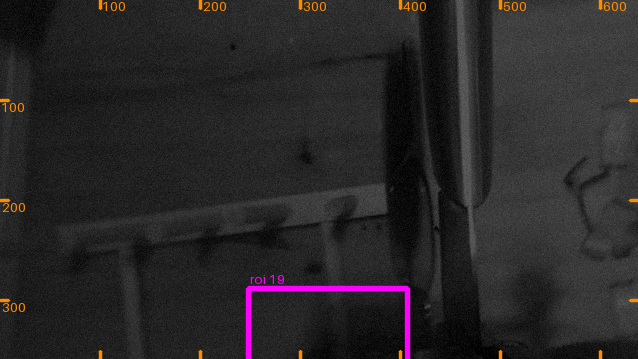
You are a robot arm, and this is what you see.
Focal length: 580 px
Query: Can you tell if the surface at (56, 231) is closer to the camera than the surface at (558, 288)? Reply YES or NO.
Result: NO
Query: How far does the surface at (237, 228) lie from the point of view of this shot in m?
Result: 0.397 m
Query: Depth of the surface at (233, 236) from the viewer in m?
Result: 0.399 m
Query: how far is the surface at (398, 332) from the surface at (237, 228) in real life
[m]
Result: 0.129 m
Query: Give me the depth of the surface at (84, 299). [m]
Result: 0.408 m
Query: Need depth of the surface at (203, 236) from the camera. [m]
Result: 0.401 m
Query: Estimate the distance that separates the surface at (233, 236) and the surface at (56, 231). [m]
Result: 0.121 m
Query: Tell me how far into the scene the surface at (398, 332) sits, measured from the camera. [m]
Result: 0.381 m
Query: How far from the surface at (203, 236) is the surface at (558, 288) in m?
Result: 0.235 m
